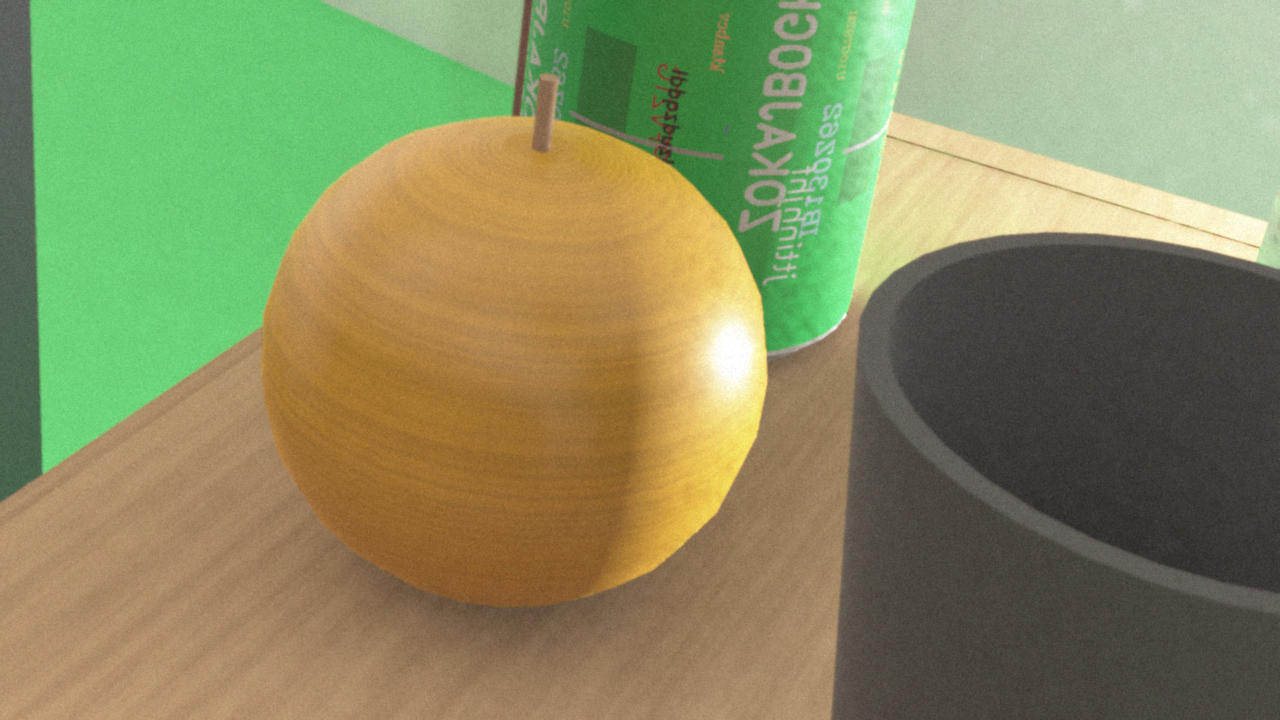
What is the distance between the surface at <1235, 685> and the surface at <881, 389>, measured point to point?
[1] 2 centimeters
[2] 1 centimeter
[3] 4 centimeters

3

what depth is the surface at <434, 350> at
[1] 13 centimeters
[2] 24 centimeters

2

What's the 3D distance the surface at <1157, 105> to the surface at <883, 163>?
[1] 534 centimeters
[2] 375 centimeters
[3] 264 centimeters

3

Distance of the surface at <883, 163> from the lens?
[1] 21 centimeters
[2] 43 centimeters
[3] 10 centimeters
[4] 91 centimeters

2

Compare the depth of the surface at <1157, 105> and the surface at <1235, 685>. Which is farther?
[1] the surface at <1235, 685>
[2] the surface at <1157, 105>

2

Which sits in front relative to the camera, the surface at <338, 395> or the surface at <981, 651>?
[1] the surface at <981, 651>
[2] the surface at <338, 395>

1

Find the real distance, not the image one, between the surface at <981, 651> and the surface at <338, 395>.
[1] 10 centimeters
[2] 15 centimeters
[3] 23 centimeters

1

